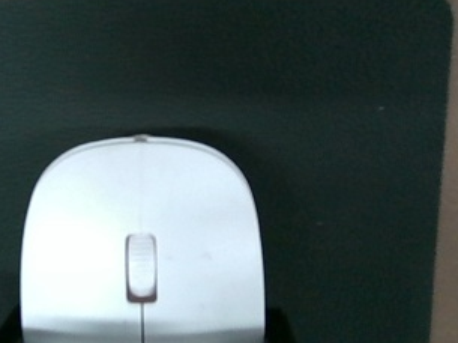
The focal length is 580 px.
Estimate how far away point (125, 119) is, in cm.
15.8
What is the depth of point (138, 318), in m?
0.132
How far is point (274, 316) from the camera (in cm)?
15.3
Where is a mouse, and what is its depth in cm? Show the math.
Location: (141, 253)
Opposite edges: (21, 312), (263, 312)
Apparent size = 263 - 21 = 242 px
Physical size ~ 5.6 cm
Distance from the camera = focal length * physical size / apparent size = 580 * 5.6 / 242 = 13.4 cm
